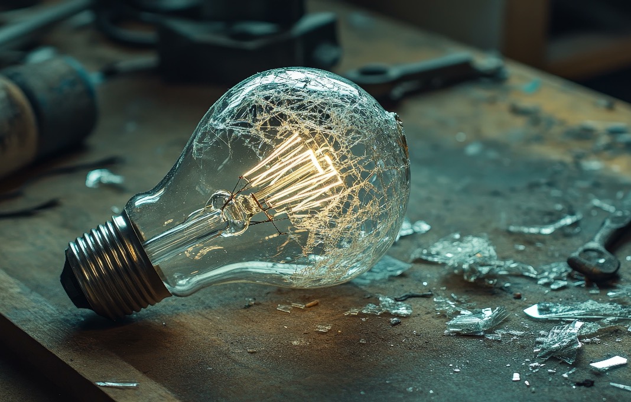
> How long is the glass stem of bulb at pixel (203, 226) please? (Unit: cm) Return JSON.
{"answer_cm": 3.3}
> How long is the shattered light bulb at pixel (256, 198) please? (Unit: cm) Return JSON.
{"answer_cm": 10.5}
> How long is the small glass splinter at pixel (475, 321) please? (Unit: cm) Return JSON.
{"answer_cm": 1.9}
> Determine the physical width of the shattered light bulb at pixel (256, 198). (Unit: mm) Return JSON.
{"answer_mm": 57}
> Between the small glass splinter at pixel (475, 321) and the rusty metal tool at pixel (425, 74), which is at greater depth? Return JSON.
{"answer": "rusty metal tool"}
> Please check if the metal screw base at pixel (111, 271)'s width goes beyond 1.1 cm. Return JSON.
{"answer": true}
